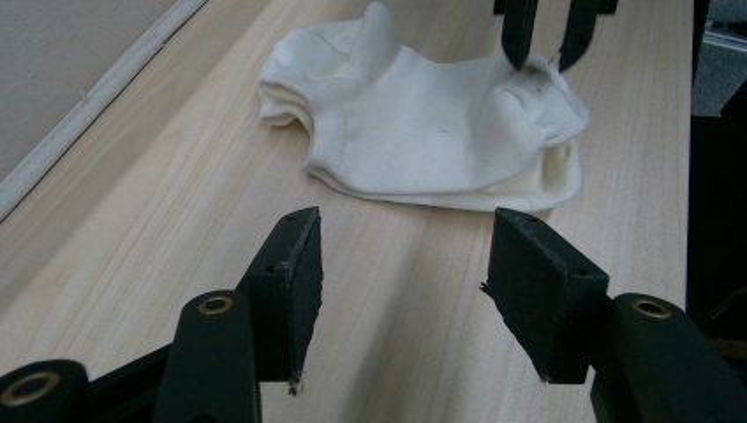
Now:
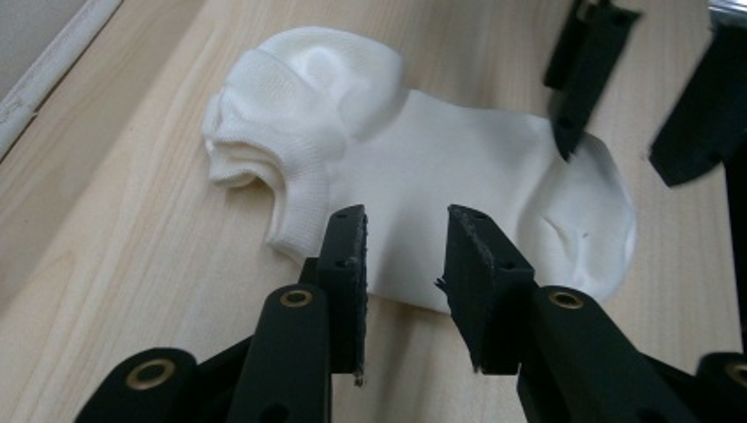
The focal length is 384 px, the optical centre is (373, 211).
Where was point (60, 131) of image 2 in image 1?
[178, 58]
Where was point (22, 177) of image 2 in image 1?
[150, 85]
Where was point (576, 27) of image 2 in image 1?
out of view
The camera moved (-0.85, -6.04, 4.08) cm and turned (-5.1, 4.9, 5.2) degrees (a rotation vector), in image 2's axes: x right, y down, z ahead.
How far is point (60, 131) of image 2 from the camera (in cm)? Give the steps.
In image 1: (178, 58)
Lens distortion: small
Corrected for the turn = (178, 58) rotated by (5.1, -4.9, -5.2) degrees = (109, 29)
Disparity in y = 29 - 131 = -102 px
Pixels from centre = 29 - 211 = -182 px
Depth = (focal length * move down - pixels from centre * move ahead) / disparity = (384 * (-6.04) - (-182) * 4.08) / (-102) = (-2319.36 - (-742.56)) / (-102) = -1576.8 / (-102) = 15.5 cm
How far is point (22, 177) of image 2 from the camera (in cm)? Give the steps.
In image 1: (150, 85)
Lens distortion: small
Corrected for the turn = (150, 85) rotated by (5.1, -4.9, -5.2) degrees = (82, 62)
Disparity in y = 62 - 177 = -115 px
Pixels from centre = 62 - 211 = -149 px
Depth = (focal length * move down - pixels from centre * move ahead) / disparity = (384 * (-6.04) - (-149) * 4.08) / (-115) = (-2319.36 - (-607.92)) / (-115) = -1711.44 / (-115) = 14.9 cm
